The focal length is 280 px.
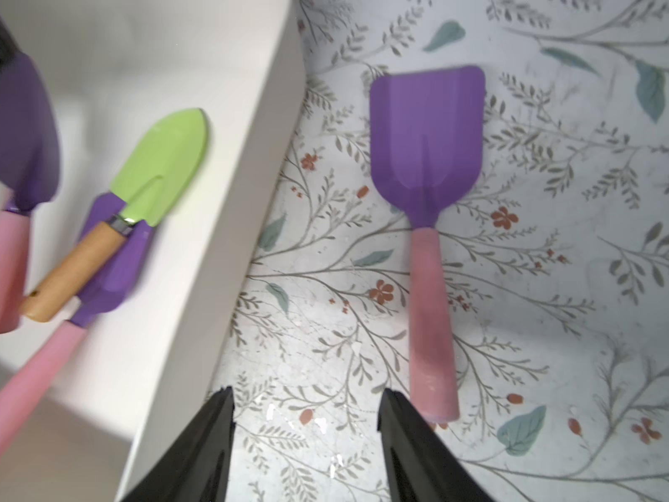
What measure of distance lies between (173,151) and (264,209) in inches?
4.09

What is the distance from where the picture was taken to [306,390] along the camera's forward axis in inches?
7.71

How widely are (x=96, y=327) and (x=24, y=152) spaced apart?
13.2 cm

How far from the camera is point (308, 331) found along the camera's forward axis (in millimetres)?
201

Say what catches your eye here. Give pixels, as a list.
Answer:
- box wall (225, 218)

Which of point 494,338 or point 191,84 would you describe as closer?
point 494,338

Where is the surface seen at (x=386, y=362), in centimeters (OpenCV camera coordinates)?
(3.3, 6.9, 19.2)

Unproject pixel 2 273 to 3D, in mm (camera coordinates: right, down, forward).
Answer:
(-230, 15, 174)

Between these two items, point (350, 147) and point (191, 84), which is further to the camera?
point (191, 84)

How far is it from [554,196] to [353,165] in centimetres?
13.2

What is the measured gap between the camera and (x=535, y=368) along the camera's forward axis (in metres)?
0.182

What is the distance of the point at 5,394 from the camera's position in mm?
169

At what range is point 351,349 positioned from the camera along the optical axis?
0.643 ft

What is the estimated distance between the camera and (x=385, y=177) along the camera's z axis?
20.0 centimetres

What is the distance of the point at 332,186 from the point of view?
213 millimetres

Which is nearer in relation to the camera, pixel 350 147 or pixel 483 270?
pixel 483 270

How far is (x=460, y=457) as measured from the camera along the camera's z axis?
0.180 metres

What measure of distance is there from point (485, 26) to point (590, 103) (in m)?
0.087
